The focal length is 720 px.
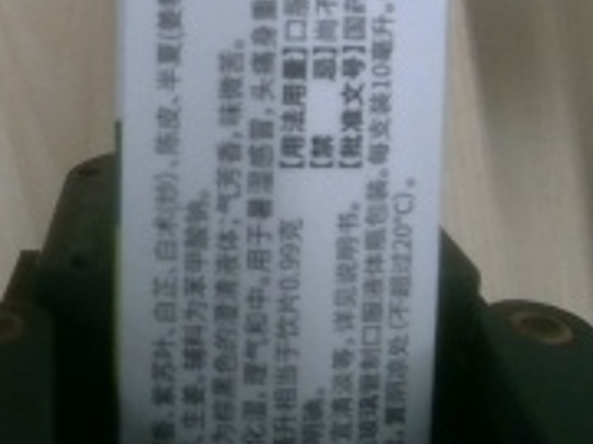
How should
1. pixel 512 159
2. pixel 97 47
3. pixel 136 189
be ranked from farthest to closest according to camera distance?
1. pixel 512 159
2. pixel 97 47
3. pixel 136 189

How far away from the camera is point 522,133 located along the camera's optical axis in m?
0.187

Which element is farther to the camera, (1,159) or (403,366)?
(1,159)

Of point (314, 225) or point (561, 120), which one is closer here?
point (314, 225)

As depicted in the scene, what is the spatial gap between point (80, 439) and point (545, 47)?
0.491ft

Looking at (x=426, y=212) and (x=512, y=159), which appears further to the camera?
(x=512, y=159)

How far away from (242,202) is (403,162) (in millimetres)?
16

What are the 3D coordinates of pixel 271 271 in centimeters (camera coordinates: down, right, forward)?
(0.5, -0.3, 6.9)

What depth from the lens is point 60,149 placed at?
166mm

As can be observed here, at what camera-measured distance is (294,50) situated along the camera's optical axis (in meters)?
0.066

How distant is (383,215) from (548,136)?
0.130 metres

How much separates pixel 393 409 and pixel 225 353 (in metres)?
0.018

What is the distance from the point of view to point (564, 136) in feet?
0.619

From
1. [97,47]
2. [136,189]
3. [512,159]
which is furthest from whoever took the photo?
[512,159]

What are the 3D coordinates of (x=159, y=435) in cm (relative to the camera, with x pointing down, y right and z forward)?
(2.0, -1.3, 6.9)

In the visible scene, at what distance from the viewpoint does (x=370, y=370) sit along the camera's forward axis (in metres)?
0.073

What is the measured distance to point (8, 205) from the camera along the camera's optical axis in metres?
0.166

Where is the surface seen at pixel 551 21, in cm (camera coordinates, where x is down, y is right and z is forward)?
(-4.9, 6.0, 18.2)

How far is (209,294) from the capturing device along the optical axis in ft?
0.222

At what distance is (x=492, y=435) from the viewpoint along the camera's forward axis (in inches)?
2.79

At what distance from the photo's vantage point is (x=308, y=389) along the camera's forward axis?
72 millimetres
